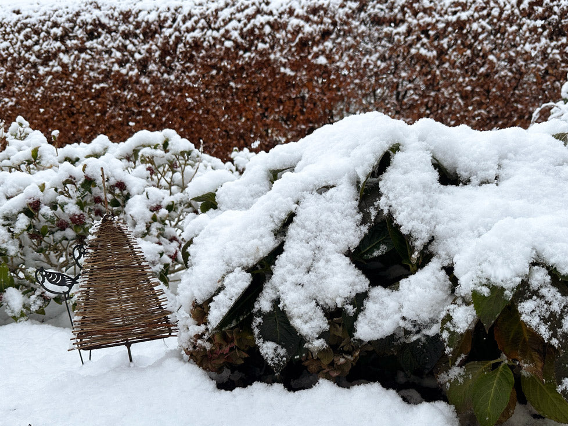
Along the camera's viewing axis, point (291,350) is 1027 mm out.
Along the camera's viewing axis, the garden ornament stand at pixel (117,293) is 1174 mm out.
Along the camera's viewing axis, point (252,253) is 1040 mm out.
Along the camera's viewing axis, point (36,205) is 1679 mm out.
